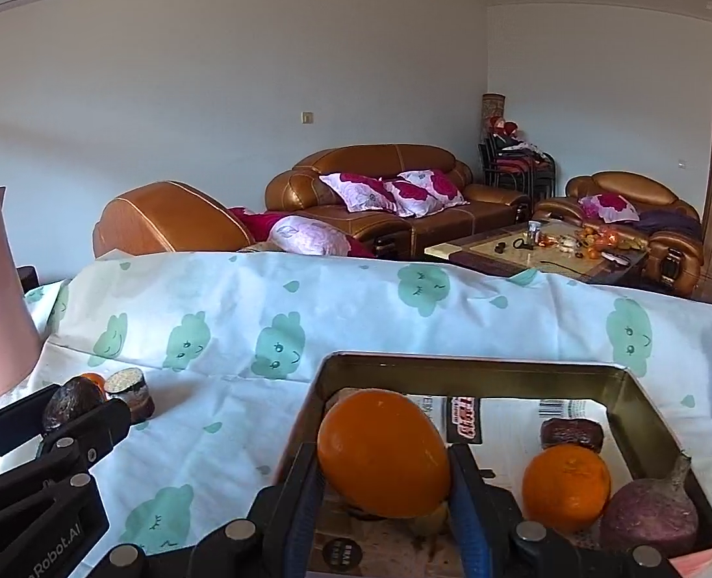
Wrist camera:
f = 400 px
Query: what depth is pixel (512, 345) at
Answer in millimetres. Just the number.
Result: 279
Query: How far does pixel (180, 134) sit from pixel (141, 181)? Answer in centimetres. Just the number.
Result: 37.4
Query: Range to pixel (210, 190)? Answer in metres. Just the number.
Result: 2.413
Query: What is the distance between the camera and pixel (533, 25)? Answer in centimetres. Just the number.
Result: 349.6
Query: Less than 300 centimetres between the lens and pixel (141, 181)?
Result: Yes
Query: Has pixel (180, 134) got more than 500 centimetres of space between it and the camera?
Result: No
